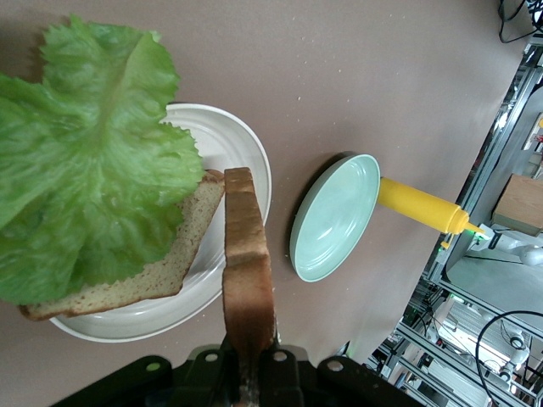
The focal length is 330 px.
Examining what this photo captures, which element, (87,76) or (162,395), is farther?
(87,76)

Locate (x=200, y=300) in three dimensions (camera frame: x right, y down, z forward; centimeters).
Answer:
(-7.3, 9.3, 32.5)

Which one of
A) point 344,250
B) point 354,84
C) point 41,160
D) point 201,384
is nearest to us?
point 201,384

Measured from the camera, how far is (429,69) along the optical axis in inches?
22.15

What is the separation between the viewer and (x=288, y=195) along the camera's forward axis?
40.3 cm

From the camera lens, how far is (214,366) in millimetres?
112

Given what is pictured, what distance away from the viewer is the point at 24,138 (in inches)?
5.59

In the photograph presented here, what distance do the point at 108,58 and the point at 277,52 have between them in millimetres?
162

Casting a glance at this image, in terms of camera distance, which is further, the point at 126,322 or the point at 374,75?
the point at 374,75

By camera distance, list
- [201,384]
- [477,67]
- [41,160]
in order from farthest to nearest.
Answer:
[477,67] → [41,160] → [201,384]

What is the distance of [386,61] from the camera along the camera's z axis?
44.4 centimetres

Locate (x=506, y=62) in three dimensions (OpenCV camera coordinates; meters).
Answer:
(0.693, -0.432, 0.970)

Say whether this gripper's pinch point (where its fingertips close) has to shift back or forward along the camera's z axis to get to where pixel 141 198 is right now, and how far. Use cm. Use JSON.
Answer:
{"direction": "forward", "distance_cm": 2.6}

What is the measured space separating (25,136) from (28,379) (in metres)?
0.207

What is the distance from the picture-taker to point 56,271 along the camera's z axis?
0.541 ft

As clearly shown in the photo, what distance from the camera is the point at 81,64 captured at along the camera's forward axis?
0.545 ft

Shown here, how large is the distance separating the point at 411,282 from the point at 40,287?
1382 millimetres

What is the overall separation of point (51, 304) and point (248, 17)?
0.244 m

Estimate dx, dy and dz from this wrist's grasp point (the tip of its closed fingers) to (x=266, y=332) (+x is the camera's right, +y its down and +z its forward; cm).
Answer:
(0.7, -1.4, -3.8)

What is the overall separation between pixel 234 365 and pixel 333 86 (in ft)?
1.089

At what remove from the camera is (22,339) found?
0.231 m

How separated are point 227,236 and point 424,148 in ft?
2.245

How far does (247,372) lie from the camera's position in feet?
0.416

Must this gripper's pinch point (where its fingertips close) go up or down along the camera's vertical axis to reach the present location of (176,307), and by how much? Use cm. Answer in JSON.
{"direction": "down", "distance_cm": 3.3}

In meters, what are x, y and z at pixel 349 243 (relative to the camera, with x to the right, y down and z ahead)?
(0.129, 0.062, 0.560)

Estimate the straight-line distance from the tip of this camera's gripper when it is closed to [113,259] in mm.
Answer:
93

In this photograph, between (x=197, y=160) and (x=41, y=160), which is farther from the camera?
(x=197, y=160)
